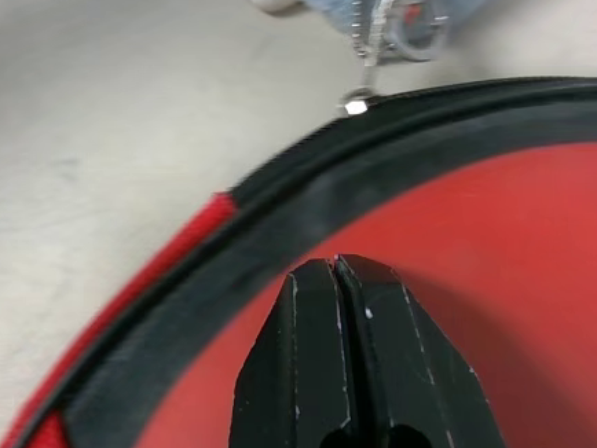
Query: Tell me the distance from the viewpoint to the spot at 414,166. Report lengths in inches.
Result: about 4.4 inches
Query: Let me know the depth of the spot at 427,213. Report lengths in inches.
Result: about 4.3 inches
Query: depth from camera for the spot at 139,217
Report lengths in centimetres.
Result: about 12.6 centimetres
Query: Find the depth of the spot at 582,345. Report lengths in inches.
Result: about 3.9 inches
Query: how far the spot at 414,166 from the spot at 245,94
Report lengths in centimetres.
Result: about 5.0 centimetres
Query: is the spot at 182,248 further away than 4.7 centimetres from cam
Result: yes
